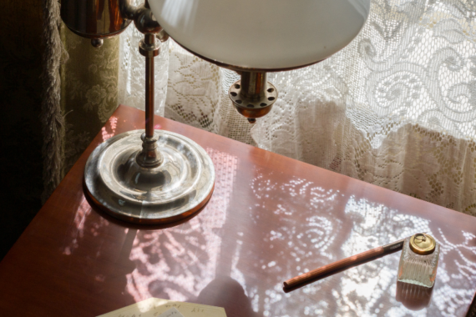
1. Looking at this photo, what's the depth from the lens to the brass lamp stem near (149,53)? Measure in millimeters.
around 916 millimeters
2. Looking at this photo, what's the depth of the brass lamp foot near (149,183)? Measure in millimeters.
around 1007 millimeters
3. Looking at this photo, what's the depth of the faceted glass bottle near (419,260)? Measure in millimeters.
around 900 millimeters
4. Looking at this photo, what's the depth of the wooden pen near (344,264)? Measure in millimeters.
around 931 millimeters
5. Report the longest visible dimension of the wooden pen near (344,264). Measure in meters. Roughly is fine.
around 0.16 meters
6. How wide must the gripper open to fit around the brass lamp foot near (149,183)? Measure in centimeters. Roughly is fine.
around 17 centimeters
